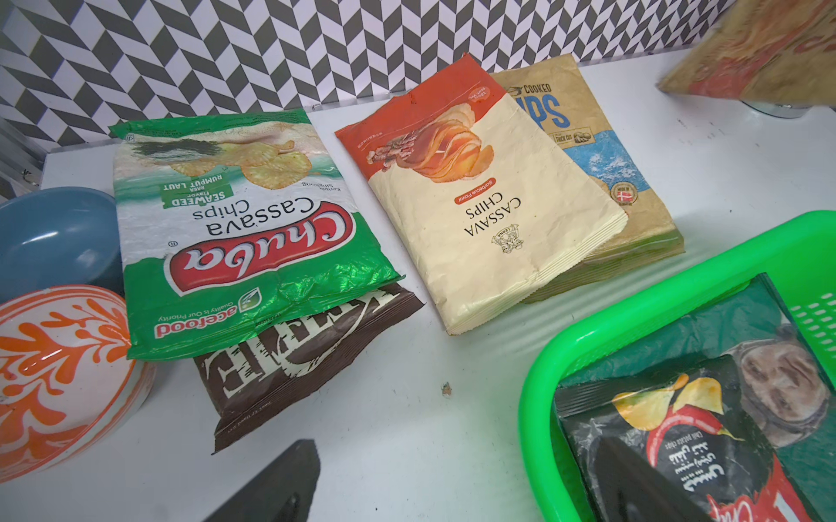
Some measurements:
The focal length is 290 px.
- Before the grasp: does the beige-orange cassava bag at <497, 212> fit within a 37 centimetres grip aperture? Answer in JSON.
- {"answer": true}
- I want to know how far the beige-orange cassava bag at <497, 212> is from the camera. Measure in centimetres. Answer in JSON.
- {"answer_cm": 30.2}
